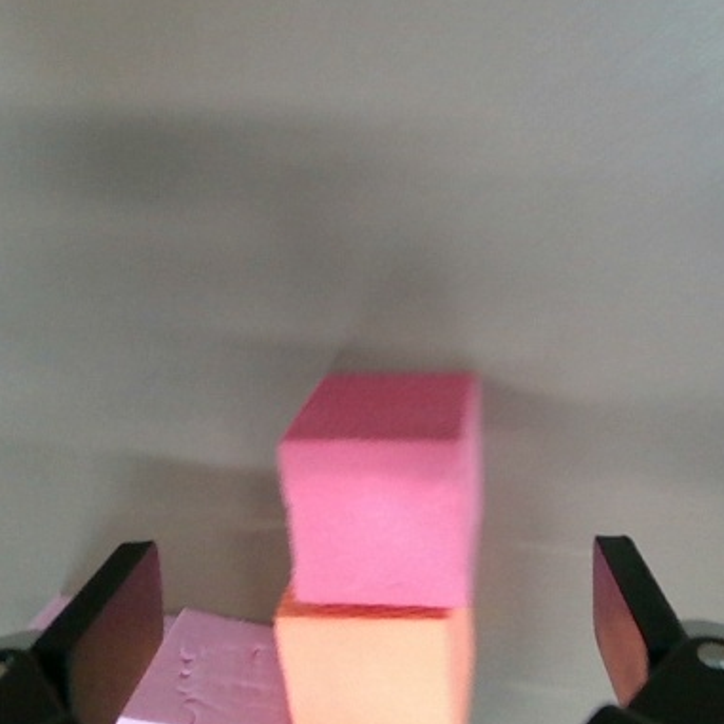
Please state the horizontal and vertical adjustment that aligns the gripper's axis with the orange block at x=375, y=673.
Left by 5 mm, then down by 78 mm.
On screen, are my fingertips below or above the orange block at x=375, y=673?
Above.
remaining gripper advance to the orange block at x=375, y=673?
~70 mm.
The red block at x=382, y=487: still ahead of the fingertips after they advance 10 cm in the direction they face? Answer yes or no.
No.
